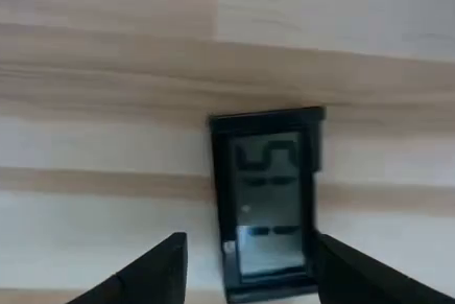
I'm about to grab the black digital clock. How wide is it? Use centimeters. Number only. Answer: 3.3
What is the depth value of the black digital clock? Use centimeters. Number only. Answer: 10.9
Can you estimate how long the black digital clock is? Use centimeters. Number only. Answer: 6.4
